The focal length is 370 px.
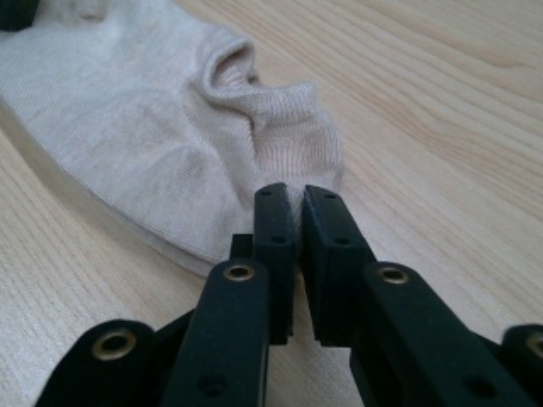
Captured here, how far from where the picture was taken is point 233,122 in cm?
12.5

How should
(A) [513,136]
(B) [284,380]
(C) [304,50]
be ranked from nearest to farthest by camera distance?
(B) [284,380] < (A) [513,136] < (C) [304,50]

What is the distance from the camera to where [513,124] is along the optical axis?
0.154 m

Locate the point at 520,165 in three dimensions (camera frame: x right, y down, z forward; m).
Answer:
(0.095, -0.015, 0.142)

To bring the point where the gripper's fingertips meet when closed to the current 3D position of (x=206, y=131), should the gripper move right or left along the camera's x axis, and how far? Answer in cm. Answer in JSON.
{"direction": "left", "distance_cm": 2.9}

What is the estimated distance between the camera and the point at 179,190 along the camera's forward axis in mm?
104

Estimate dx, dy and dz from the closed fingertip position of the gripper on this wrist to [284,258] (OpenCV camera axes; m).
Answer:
(-0.004, 0.005, -0.036)

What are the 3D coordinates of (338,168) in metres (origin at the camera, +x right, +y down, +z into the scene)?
(0.022, -0.011, 0.121)

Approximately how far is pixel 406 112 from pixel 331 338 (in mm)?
110

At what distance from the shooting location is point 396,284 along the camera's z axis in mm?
68

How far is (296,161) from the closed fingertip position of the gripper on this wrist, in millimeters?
22

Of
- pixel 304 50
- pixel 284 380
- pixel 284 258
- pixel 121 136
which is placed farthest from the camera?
pixel 304 50

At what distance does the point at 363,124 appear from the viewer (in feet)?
0.490

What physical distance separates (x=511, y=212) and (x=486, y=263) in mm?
25

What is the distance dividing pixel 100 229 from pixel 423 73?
0.495ft

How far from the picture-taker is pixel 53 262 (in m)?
0.112

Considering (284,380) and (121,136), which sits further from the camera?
(121,136)

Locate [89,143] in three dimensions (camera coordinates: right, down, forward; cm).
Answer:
(-5.9, -1.9, 11.7)

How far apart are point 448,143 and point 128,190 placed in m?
0.120

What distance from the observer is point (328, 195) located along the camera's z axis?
98 mm

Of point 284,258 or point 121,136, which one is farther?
point 121,136

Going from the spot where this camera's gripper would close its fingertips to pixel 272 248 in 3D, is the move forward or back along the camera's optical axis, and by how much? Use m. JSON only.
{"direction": "back", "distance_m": 0.036}

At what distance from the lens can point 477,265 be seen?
118 mm

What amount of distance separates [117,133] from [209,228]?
0.051 meters

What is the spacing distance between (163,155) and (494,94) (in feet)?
0.478

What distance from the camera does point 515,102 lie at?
0.162 m

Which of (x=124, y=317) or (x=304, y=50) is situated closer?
(x=124, y=317)
